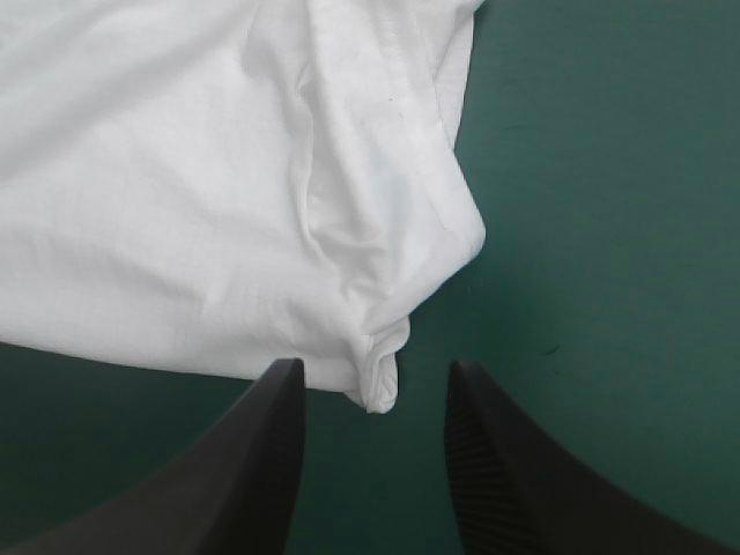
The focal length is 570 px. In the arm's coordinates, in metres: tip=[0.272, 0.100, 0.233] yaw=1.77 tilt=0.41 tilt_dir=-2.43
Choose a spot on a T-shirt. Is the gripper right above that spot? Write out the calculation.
T-shirt: pixel (382, 347)
Where the gripper would land: (435, 317)
Gap right in the image ≈ -0.021 m
Gap up in the image ≈ -0.012 m
Image right, in the arm's axes = (cos(yaw), sin(yaw)) = (cos(1.77), sin(1.77)) = (-0.198, 0.980)
Image up, in the arm's axes = (-sin(yaw), cos(yaw)) = (-0.980, -0.198)
Move = gap right × image right + gap up × image up = -0.021 × (-0.198, 0.980) + (-0.012) × (-0.980, -0.198) = (0.016, -0.018) m
New position = tip + move = (0.272, 0.100) + (0.016, -0.018) = (0.288, 0.082) m
Length of the move = √(0.016² + (-0.018)²) = 0.024 m
Lined up (within 0.02 m)? 0.024 ≥ 0.02, so no
